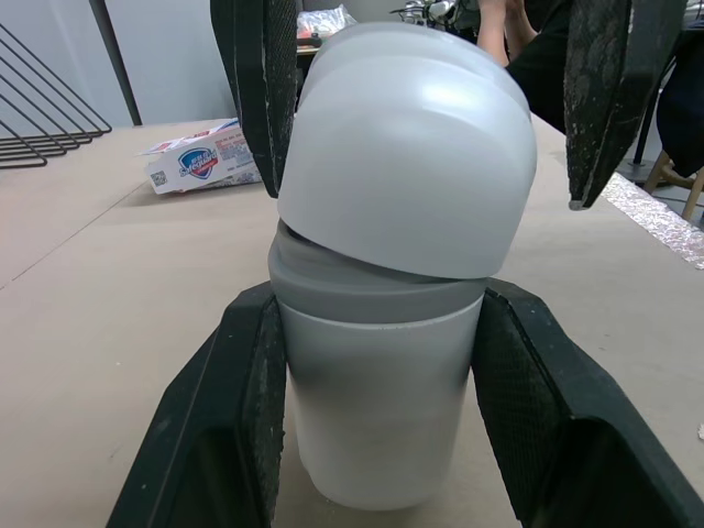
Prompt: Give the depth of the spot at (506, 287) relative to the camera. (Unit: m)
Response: Roughly 0.09 meters from the viewpoint.

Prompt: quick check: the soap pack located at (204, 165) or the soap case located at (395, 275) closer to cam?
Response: Should be the soap case.

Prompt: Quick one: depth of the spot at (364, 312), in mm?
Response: About 73 millimeters from the camera.

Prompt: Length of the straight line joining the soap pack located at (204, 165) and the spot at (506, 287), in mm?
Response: My estimate is 303 millimeters.

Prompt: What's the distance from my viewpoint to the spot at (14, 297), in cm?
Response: About 24 centimeters from the camera.

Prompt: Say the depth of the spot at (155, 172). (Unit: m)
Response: It's roughly 0.33 meters from the lens.

